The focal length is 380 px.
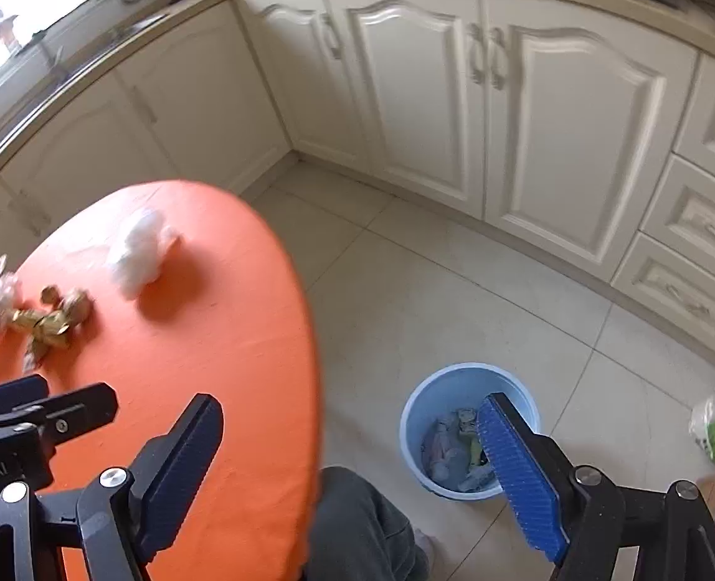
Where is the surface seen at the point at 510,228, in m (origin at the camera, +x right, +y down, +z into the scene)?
(0.435, -0.177, 1.023)

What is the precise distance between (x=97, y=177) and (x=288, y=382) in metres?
1.046

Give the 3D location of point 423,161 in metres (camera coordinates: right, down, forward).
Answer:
(0.192, -0.372, 1.055)

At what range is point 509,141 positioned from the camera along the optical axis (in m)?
0.792

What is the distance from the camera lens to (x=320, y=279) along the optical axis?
118.7 centimetres

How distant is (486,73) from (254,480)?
81.5cm

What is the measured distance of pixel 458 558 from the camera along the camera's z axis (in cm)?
69.0

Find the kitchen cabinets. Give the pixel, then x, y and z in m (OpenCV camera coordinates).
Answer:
(562,134), at (0.429, -0.326, 0.675)

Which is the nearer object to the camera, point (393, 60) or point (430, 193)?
point (393, 60)

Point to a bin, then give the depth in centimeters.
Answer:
[418, 415], 71.8 centimeters

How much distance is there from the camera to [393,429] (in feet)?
2.941

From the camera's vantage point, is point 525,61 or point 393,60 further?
point 393,60

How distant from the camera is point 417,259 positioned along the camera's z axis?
1.156 m

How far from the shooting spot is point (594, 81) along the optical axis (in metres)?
0.528

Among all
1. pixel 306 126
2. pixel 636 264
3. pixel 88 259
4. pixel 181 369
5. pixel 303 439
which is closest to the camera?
pixel 303 439

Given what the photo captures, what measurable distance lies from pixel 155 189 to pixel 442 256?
0.895 meters

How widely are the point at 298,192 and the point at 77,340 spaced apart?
3.962ft

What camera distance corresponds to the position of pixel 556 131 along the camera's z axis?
0.679 m

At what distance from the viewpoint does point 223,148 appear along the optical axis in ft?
4.024
